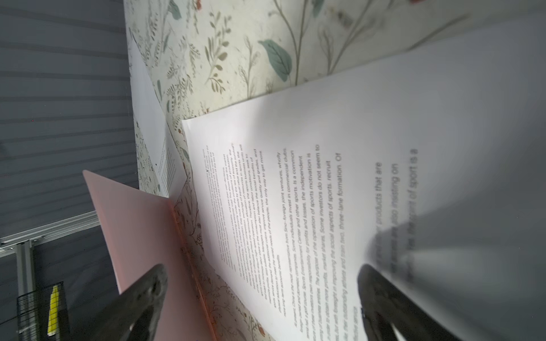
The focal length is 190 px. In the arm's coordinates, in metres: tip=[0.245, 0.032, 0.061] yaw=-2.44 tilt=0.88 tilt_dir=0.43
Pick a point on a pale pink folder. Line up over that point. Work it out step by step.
Pale pink folder: at (135, 214)
Going straight down, the gripper lands at: (316, 235)
Offset right in the picture ~ -0.232 m
Offset up in the picture ~ -0.055 m (measured parallel to the ground, though from here the point appears above the landing spot)
Picture right, in the arm's axes = (cos(yaw), sin(yaw)) = (cos(-2.44), sin(-2.44)) = (-0.764, -0.645)
Picture up, in the arm's axes = (-sin(yaw), cos(yaw)) = (0.645, -0.764)
Move = offset right * picture right + offset up * picture up = -0.232 * (-0.764, -0.645) + (-0.055) * (0.645, -0.764) = (0.142, 0.192) m
Goal = tip + move = (0.245, 0.032) + (0.142, 0.192) = (0.387, 0.224) m
Length of the move = sqrt(0.142**2 + 0.192**2) = 0.239 m
Lined up already (within 0.02 m)? 0.239 >= 0.02, so no
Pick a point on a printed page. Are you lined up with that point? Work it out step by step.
Printed page: at (148, 114)
Going straight down, the gripper lands at: (316, 235)
Offset right in the picture ~ -0.408 m
Offset up in the picture ~ 0.067 m
Picture right, in the arm's axes = (cos(yaw), sin(yaw)) = (cos(-2.44), sin(-2.44)) = (-0.764, -0.645)
Picture up, in the arm's axes = (-sin(yaw), cos(yaw)) = (0.645, -0.764)
Move = offset right * picture right + offset up * picture up = -0.408 * (-0.764, -0.645) + 0.067 * (0.645, -0.764) = (0.355, 0.212) m
Goal = tip + move = (0.245, 0.032) + (0.355, 0.212) = (0.600, 0.244) m
Length of the move = sqrt(0.355**2 + 0.212**2) = 0.413 m
Lined up (within 0.02 m)? 0.413 >= 0.02, so no
